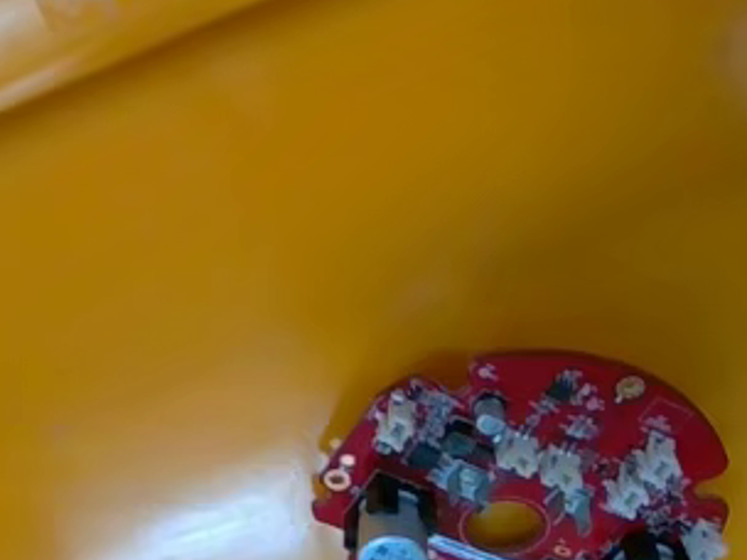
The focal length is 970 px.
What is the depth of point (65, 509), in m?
0.24
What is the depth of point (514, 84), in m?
0.19
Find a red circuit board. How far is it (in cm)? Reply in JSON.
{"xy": [593, 455], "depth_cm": 21.6}
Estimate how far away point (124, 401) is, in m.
0.22
